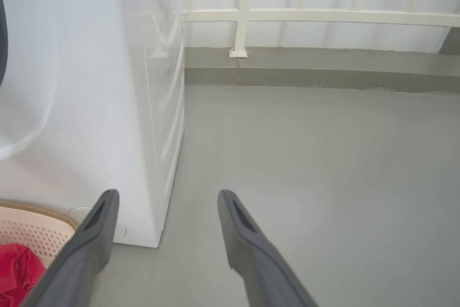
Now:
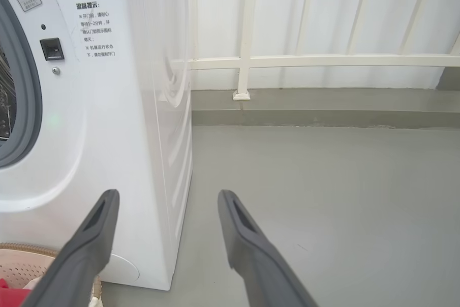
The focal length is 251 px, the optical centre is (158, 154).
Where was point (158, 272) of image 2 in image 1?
[146, 230]
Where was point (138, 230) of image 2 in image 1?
[122, 183]
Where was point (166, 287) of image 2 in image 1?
[155, 244]
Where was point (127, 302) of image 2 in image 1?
[113, 259]
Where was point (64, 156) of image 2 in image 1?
[35, 95]
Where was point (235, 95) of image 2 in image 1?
[231, 53]
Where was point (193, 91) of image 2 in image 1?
[186, 48]
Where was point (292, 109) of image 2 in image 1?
[290, 69]
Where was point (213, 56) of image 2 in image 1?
[210, 7]
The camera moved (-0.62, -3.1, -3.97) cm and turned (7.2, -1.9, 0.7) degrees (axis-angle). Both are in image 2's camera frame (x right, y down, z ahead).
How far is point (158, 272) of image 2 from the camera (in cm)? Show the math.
In image 1: (146, 230)
Lens distortion: small
Without the rotation = (146, 230) rotated by (-7.2, 1.9, -0.7) degrees = (155, 266)
Parallax in y = 266 - 272 = -6 px, too small to triangulate
Depth by eye ≈ 42.6 cm
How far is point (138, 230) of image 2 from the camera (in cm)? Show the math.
In image 1: (122, 183)
Lens distortion: small
Without the rotation = (122, 183) rotated by (-7.2, 1.9, -0.7) degrees = (130, 216)
Parallax in y = 216 - 230 = -14 px
Pixels from centre = 216 - 154 = 62 px
Depth = (focal length * move down - pixels from centre * move ahead) / parallax = (251 * (-3.1) - 62 * (-3.97)) / (-14) = (-778.1 - (-246.14)) / (-14) = -531.96 / (-14) = 38.0 cm
